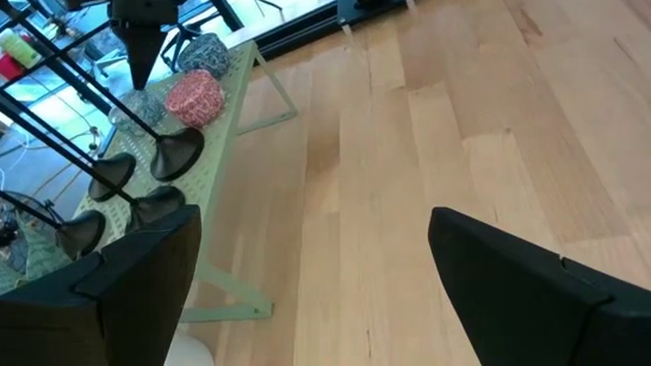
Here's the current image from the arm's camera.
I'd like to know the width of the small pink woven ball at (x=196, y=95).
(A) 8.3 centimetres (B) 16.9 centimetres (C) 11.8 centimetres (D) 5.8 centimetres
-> D
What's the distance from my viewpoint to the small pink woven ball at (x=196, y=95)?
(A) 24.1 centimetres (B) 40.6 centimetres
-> B
